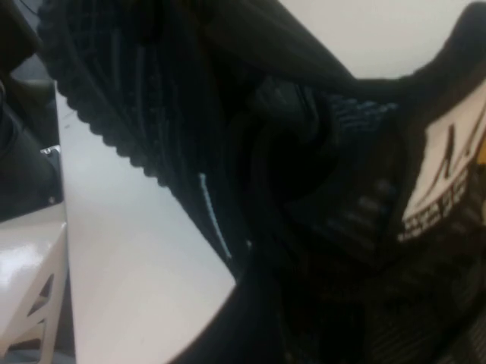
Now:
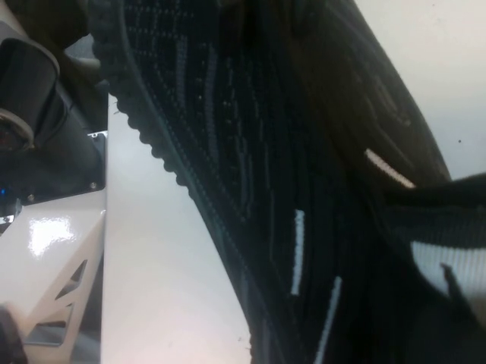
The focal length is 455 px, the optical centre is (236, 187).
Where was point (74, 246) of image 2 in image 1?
[38, 265]
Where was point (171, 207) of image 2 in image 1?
[130, 216]
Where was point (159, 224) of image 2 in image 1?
[120, 234]
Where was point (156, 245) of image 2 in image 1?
[119, 254]
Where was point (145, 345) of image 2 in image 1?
[118, 349]
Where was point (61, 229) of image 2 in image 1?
[24, 250]
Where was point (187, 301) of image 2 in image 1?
[153, 302]
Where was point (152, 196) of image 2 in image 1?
[110, 209]
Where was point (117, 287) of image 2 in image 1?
[85, 298]
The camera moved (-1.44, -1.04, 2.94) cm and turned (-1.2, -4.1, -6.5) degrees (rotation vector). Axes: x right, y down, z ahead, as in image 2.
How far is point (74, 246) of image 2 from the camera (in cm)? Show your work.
In image 1: (38, 265)
Lens distortion: small
With the camera's turn undone = (38, 265) rotated by (1.2, 4.1, 6.5) degrees = (69, 233)
Shift in y = 233 - 246 = -13 px
Pixels from centre = 233 - 187 = 46 px
Depth = (focal length * move down - pixels from centre * move ahead) / shift = (455 * (-1.04) - 46 * 2.94) / (-13) = (-473.2 - 135.24) / (-13) = -608.44 / (-13) = 46.8 cm
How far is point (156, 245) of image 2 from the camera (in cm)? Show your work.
In image 1: (119, 254)
Lens distortion: small
With the camera's turn undone = (119, 254) rotated by (1.2, 4.1, 6.5) degrees = (147, 232)
Shift in y = 232 - 245 = -13 px
Pixels from centre = 232 - 187 = 45 px
Depth = (focal length * move down - pixels from centre * move ahead) / shift = (455 * (-1.04) - 45 * 2.94) / (-13) = (-473.2 - 132.3) / (-13) = -605.5 / (-13) = 46.6 cm
